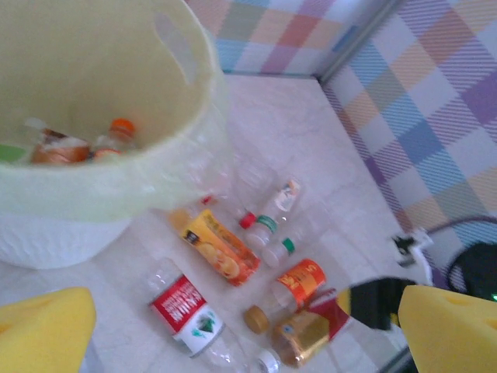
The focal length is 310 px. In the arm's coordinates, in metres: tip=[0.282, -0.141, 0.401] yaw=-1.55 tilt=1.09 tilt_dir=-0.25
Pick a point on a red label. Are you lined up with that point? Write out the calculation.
Red label: at (178, 303)
Where the gripper would land if lowered vertically: (107, 362)
Gap right in the image ≈ 0.066 m
Gap up in the image ≈ 0.067 m
Image right, in the arm's axes = (cos(yaw), sin(yaw)) = (cos(-1.55), sin(-1.55)) = (0.021, -1.000)
Image up, in the arm's axes = (-sin(yaw), cos(yaw)) = (1.000, 0.021)
Move = gap right * image right + gap up * image up = 0.066 * (0.021, -1.000) + 0.067 * (1.000, 0.021) = (0.068, -0.065) m
Goal = tip + move = (0.282, -0.141) + (0.068, -0.065) = (0.350, -0.206) m
Length of the move = sqrt(0.068^2 + (-0.065)^2) = 0.094 m
Lined up (within 0.02 m)? 0.094 >= 0.02, so no
